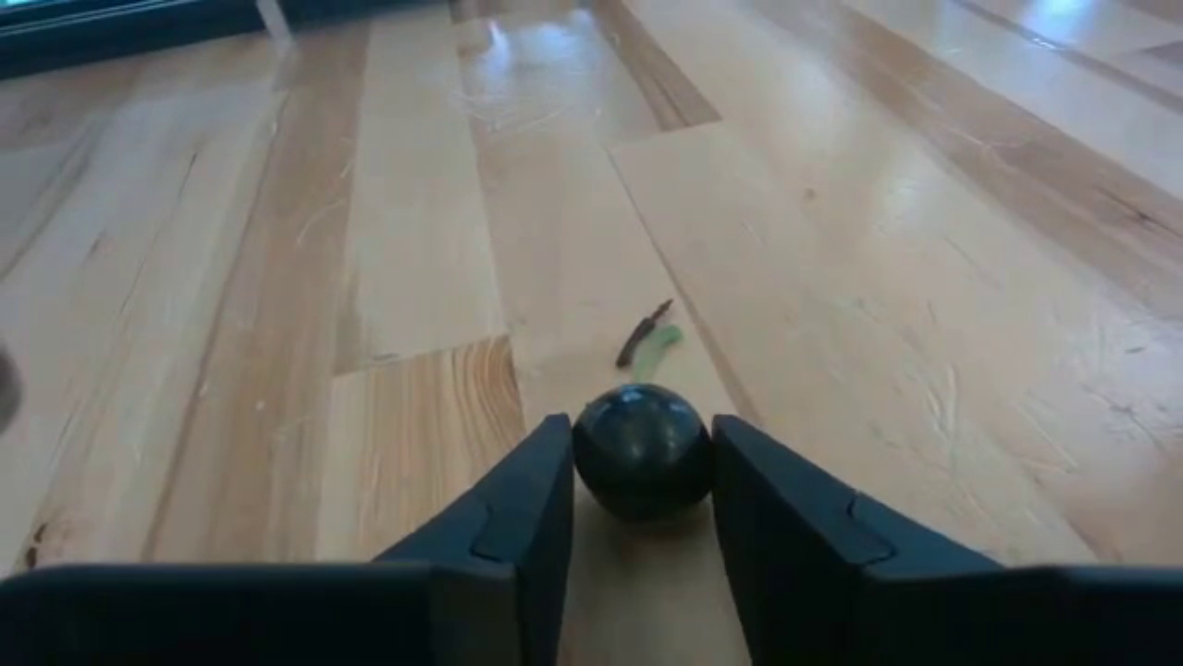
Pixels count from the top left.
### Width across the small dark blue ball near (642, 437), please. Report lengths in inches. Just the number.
0.9

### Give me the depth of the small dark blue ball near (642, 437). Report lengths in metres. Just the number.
0.101

